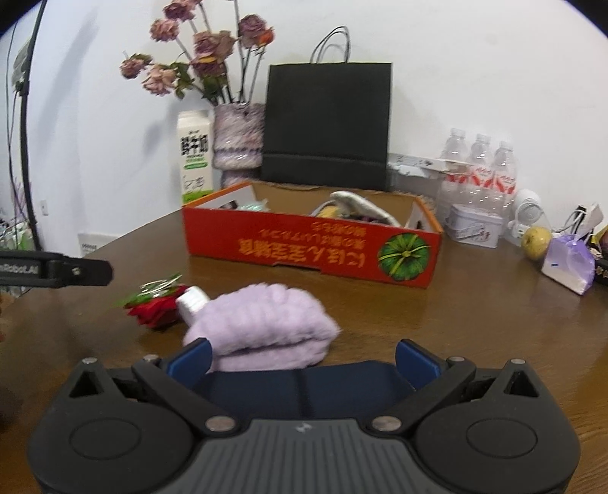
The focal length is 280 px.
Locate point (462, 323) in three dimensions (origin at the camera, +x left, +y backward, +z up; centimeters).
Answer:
(-15.9, -25.1, -4.9)

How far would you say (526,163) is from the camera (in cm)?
47.4

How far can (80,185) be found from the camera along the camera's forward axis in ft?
2.783

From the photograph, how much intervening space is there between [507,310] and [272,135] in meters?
0.506

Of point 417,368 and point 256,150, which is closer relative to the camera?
point 417,368

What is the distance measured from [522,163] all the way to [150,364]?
748mm

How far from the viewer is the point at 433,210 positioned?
502 mm

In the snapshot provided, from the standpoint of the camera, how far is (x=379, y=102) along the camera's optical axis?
42.6cm

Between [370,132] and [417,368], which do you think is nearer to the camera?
[417,368]

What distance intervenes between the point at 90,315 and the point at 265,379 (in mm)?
214

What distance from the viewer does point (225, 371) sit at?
0.170 meters

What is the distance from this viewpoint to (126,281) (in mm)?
302

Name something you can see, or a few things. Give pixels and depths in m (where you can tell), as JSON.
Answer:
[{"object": "tin", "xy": [473, 226], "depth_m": 0.458}, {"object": "folded fluffy lilac cloth", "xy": [265, 327], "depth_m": 0.167}, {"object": "red cardboard box", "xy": [304, 245], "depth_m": 0.324}, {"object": "lilac pouch", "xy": [570, 264]}, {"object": "pear", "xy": [535, 238], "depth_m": 0.393}]

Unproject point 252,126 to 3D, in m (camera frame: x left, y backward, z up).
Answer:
(0.108, -0.517, 0.304)

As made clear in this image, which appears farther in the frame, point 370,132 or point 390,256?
point 370,132

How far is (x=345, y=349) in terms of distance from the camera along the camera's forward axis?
0.219m

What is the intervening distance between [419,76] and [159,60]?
721mm

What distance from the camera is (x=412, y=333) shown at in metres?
0.239
